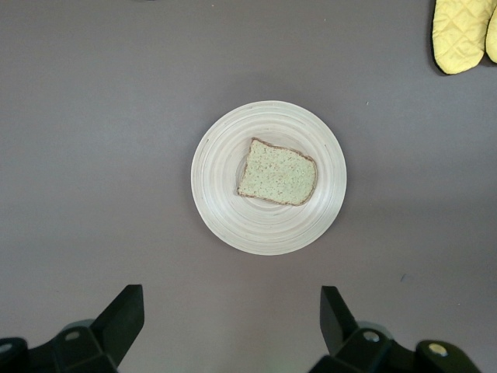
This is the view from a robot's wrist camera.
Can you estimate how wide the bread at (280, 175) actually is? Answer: 14.1 cm
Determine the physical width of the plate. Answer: 30.0 cm
